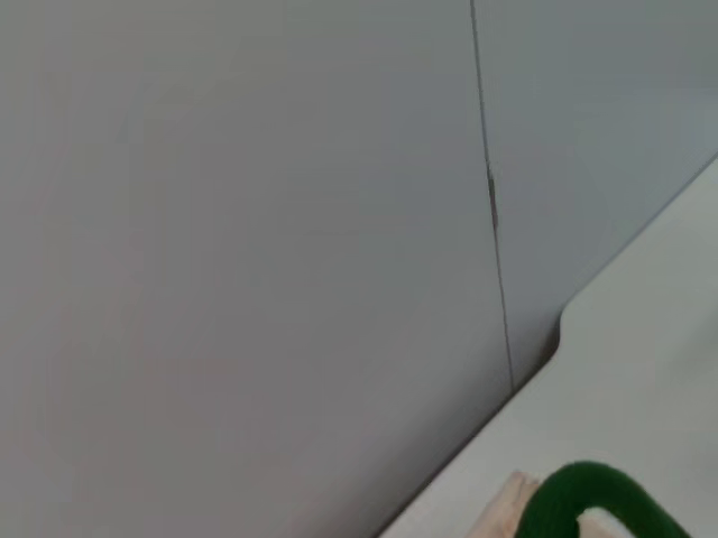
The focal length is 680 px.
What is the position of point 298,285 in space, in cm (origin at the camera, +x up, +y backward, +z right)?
(-0.7, -33.8, -2.6)

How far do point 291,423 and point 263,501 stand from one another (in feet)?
0.156

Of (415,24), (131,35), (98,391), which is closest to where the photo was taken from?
(131,35)

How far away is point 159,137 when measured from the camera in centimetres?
26.1

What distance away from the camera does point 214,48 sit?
0.263 meters

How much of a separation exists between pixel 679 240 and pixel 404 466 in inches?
12.06

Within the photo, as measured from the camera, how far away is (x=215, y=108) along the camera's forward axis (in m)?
0.272

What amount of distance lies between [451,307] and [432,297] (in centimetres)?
2.4

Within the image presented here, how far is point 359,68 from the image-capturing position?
0.315 metres

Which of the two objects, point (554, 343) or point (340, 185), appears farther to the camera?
point (554, 343)

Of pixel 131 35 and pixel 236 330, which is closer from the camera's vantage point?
pixel 131 35

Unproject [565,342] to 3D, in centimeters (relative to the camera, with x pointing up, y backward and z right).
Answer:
(-5.2, -50.9, 15.9)

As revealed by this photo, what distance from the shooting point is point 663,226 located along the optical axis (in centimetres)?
59.3

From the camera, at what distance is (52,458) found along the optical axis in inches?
10.88

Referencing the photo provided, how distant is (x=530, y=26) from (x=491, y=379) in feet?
0.808

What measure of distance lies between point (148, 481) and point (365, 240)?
15.7 cm

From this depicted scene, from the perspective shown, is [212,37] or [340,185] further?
[340,185]

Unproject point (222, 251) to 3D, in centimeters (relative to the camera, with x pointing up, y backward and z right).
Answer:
(0.9, -29.9, -5.6)

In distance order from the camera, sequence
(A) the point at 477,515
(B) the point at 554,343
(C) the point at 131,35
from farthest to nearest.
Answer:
(B) the point at 554,343 > (A) the point at 477,515 > (C) the point at 131,35

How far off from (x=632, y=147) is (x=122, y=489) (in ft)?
1.424

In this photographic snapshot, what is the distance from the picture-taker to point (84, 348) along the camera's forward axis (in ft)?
0.884

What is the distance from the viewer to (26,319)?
250mm

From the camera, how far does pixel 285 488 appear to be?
0.385 metres
